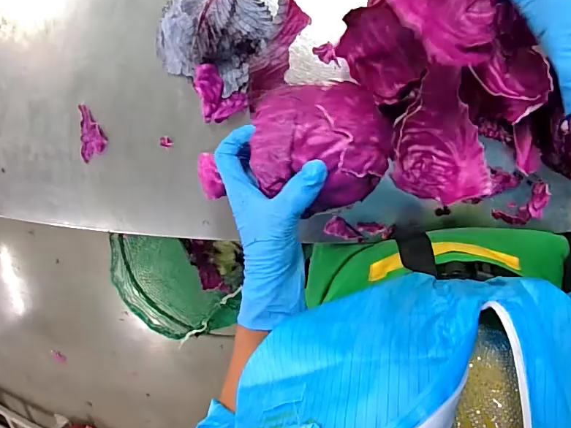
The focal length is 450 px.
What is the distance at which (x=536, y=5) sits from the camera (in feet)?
0.863

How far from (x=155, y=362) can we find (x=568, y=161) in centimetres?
164.1

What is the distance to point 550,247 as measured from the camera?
1.340 ft

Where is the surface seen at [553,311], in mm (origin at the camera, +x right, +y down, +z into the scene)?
(157, 67, 235)

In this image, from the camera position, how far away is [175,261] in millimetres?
882

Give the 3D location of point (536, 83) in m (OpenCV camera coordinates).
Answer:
(0.231, -0.116, 0.357)

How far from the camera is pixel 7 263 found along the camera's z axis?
175.4cm

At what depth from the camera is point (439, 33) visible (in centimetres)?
32.0

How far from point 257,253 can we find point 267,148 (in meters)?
0.086

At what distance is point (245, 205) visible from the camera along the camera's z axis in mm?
373

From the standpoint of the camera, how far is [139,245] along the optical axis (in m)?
0.798

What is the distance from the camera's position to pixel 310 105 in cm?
34.7

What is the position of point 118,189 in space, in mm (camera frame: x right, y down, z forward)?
(-214, -22, 551)

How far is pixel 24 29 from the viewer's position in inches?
21.03
